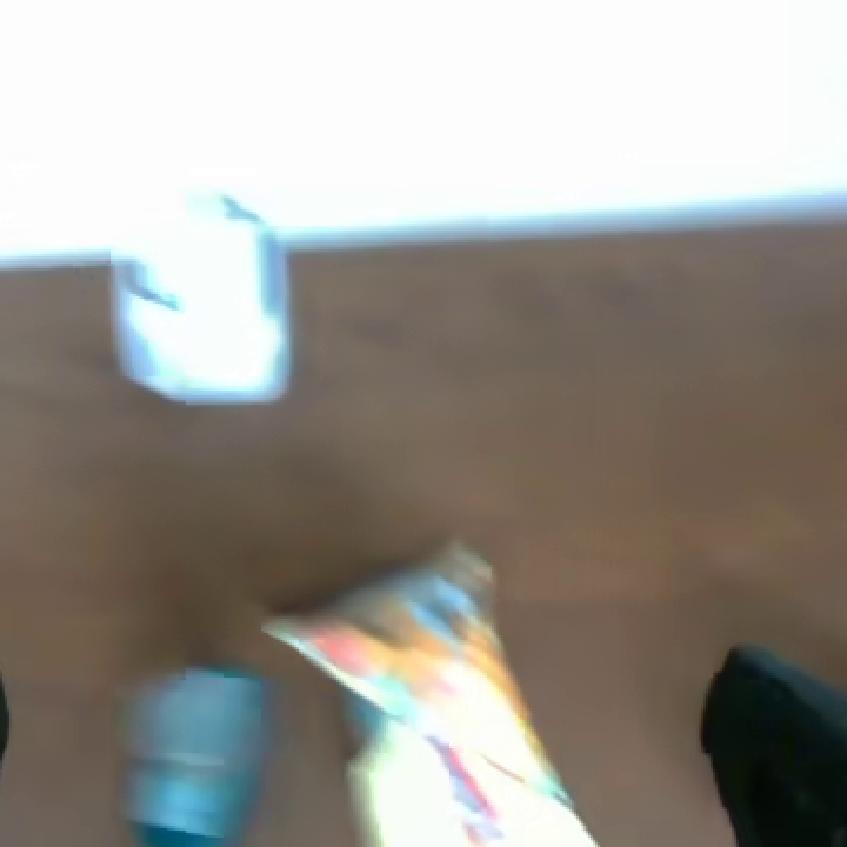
Say how the jaws should travel, in their own frame, to arrive at the candy bar wrapper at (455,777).
Answer: 5.6 cm to the right / 25.4 cm down / 19.3 cm forward
